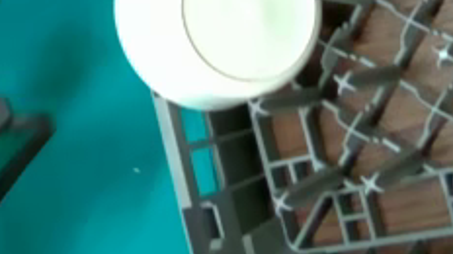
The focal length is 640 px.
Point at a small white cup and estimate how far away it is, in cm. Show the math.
Position in the image: (217, 4)
Edges: (116, 9), (319, 9)
Size in pixels = 319 - 116 = 203 px
True size ~ 11.0 cm
Distance = focal length * true size / size in pixels = 640 * 11.0 / 203 = 34.7 cm
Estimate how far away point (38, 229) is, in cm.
55.6
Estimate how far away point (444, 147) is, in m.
0.386
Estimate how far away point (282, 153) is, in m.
0.431
